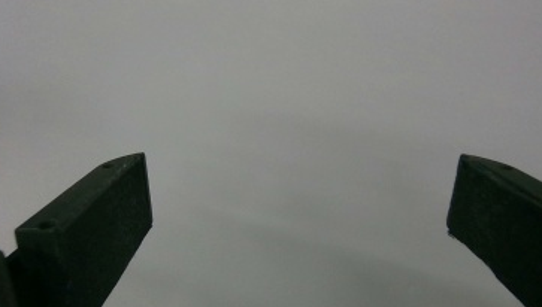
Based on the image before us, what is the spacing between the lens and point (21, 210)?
147 millimetres

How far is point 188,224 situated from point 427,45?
190 millimetres

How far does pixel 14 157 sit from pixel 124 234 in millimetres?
132

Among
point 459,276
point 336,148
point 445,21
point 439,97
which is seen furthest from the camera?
point 445,21

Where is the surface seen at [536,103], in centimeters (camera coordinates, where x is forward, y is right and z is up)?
(17.9, 14.8, 2.8)

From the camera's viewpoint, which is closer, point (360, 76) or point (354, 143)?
point (354, 143)

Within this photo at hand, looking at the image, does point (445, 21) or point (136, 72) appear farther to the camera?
point (445, 21)

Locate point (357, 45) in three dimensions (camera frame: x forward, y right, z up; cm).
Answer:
(21.8, 5.9, 7.4)

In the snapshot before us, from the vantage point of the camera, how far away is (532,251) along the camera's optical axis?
68mm

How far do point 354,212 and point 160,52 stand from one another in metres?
0.17

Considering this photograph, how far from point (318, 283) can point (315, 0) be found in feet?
0.72

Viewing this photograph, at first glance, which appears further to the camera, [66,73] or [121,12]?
[121,12]

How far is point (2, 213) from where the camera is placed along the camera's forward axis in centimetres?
14.7

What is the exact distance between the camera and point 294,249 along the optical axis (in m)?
0.13

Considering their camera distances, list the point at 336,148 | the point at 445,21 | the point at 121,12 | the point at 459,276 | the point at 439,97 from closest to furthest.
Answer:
the point at 459,276, the point at 336,148, the point at 439,97, the point at 445,21, the point at 121,12

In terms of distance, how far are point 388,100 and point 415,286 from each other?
0.10m

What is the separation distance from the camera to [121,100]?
0.19 metres

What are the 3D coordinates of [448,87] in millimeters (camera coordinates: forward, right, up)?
(189, 104, 39)

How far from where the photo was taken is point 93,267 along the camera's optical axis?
69 millimetres

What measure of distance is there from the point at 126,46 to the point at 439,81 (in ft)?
0.69

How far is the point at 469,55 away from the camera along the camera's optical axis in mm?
207

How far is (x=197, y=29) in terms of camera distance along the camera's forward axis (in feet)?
0.78

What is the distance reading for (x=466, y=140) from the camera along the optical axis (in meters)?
0.16
